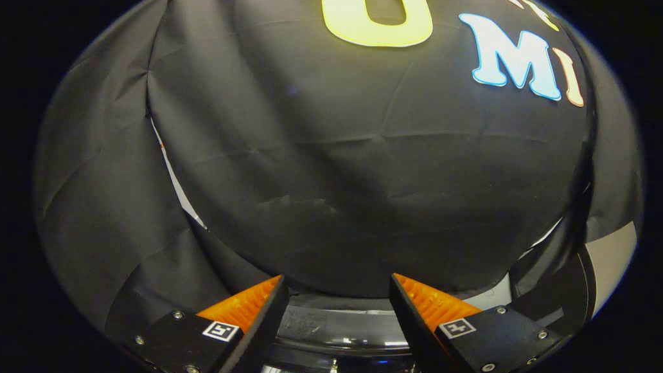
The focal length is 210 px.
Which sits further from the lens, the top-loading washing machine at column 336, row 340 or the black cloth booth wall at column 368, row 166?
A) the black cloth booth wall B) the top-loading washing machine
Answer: A)
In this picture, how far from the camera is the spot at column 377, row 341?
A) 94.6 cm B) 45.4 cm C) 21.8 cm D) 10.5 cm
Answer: C)
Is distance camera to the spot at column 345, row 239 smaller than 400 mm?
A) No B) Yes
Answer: A)
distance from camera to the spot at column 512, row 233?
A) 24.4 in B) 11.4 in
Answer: A)
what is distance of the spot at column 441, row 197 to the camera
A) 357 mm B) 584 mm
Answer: B)
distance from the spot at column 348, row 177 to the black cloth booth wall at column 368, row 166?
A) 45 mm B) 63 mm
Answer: B)
